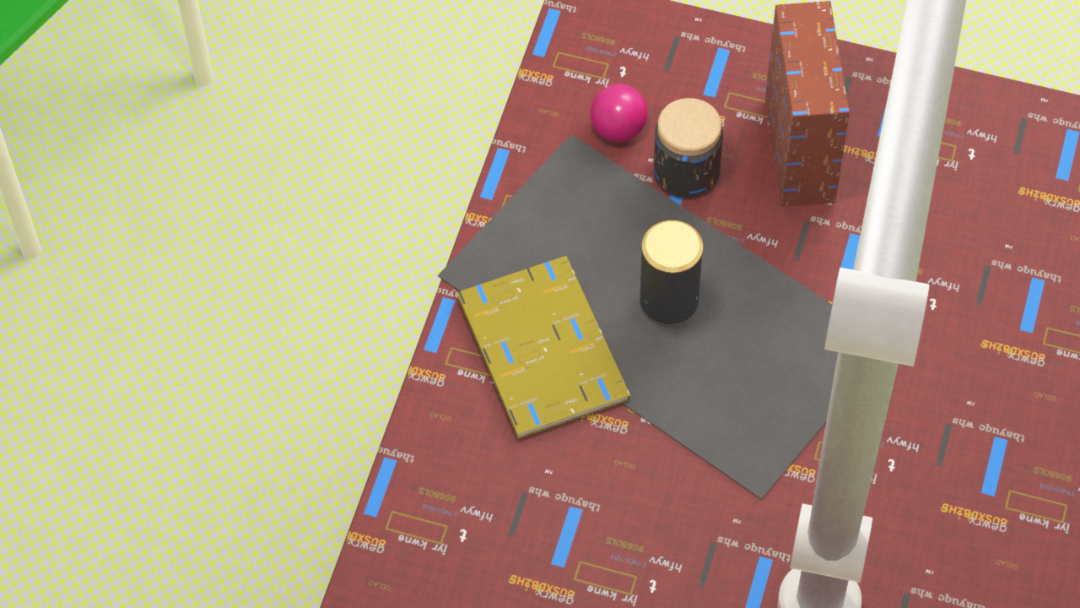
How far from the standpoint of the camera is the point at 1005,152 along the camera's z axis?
9.853 feet

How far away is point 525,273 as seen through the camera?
9.557ft

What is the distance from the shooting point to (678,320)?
287.9cm

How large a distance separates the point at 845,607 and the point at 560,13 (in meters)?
0.84

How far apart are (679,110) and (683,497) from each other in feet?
1.46

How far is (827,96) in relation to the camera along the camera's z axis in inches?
111.16

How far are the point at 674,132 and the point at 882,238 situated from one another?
867mm

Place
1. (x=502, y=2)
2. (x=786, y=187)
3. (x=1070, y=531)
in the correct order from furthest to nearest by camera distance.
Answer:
(x=502, y=2), (x=786, y=187), (x=1070, y=531)

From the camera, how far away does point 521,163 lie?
9.856 ft

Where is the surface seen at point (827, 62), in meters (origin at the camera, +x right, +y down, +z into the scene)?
(0.316, -0.266, 2.847)

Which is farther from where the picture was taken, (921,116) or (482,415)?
(482,415)

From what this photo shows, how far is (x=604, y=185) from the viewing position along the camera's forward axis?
2984 mm

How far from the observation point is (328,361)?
3.65 m

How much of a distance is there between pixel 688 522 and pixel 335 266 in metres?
1.10

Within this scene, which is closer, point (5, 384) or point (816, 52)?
point (816, 52)

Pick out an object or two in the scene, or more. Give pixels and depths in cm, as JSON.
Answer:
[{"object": "can", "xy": [671, 272], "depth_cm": 278.7}, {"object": "ball", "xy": [618, 113], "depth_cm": 296.4}]

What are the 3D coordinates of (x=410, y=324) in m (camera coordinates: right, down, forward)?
(-0.184, 0.029, 3.678)

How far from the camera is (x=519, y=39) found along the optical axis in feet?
12.88
